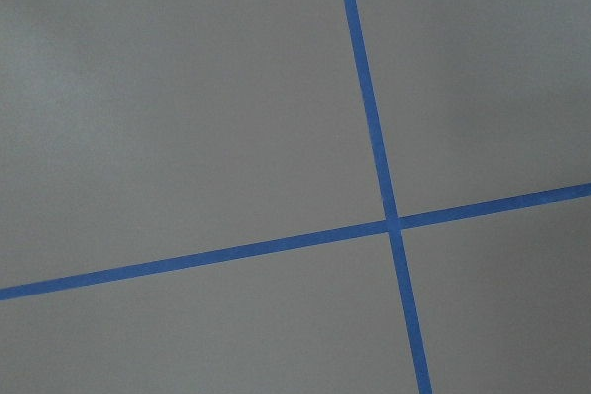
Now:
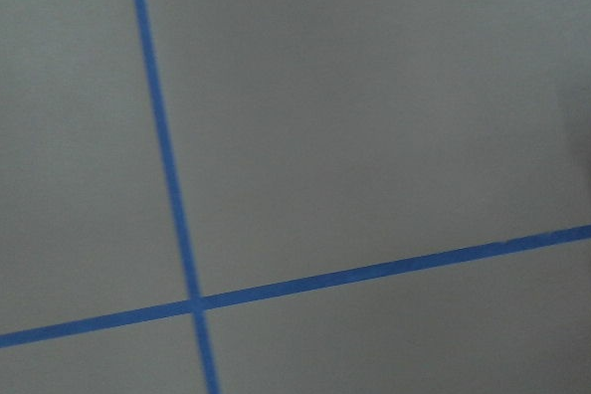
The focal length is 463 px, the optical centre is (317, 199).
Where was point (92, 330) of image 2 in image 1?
[205, 267]
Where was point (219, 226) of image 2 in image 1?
[337, 167]
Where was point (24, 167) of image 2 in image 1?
[133, 101]
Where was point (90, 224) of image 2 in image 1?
[204, 161]
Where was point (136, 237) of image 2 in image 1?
[253, 175]
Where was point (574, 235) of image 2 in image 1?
out of view
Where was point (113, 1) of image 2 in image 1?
out of view
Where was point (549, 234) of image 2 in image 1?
out of view
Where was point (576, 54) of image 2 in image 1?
out of view
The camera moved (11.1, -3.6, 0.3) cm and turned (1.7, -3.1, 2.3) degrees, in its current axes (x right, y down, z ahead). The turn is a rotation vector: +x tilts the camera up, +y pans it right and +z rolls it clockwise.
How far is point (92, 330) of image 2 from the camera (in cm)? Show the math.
In image 1: (205, 267)
Lens distortion: small
Without the rotation = (205, 267) rotated by (-1.7, 3.1, -2.3) degrees = (234, 284)
Disparity in x = 234 - 92 = 142 px
Pixels from centre = 234 - 317 = -83 px
Depth = (focal length * move right - pixels from centre * move ahead) / disparity = (463 * 11.1 - (-83) * 0.3) / 142 = (5139.3 - (-24.9)) / 142 = 5164.2 / 142 = 36.4 cm
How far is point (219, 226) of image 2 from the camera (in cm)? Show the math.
In image 1: (337, 167)
Lens distortion: small
Without the rotation = (337, 167) rotated by (-1.7, 3.1, -2.3) degrees = (361, 179)
Disparity in x = 361 - 219 = 142 px
Pixels from centre = 361 - 317 = 44 px
Depth = (focal length * move right - pixels from centre * move ahead) / disparity = (463 * 11.1 - 44 * 0.3) / 142 = (5139.3 - 13.2) / 142 = 5126.1 / 142 = 36.1 cm
